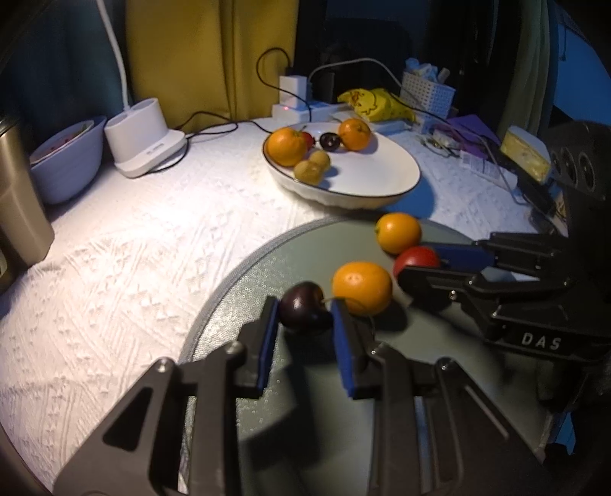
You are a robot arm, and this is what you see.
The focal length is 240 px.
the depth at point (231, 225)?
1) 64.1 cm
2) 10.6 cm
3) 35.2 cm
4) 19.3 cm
4) 19.3 cm
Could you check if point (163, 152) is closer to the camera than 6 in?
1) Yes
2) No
2) No
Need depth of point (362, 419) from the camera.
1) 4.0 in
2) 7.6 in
1) 4.0 in
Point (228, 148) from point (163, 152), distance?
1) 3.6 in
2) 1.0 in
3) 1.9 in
1) 3.6 in
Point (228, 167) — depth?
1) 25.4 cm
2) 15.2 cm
1) 25.4 cm
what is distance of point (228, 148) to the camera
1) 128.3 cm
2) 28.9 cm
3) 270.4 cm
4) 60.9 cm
2) 28.9 cm
